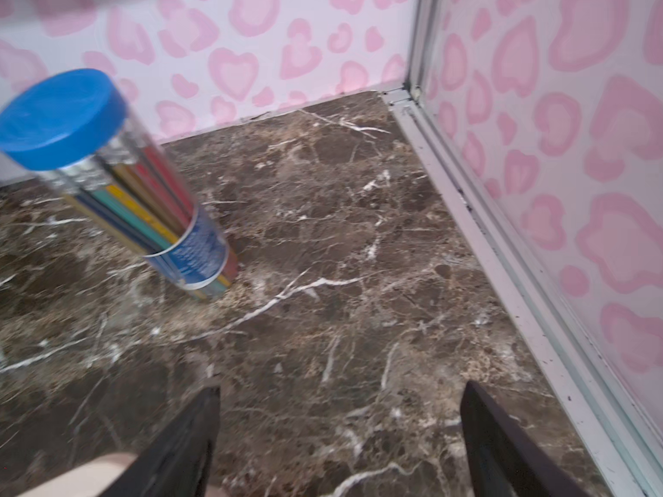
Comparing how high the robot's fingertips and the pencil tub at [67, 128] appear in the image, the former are lower.
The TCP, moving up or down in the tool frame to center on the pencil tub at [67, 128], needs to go 69 mm up.
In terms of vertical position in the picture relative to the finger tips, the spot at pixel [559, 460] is further down.
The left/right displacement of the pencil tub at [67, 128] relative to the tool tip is 139 mm left.
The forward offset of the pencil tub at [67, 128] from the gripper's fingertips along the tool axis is 95 mm.
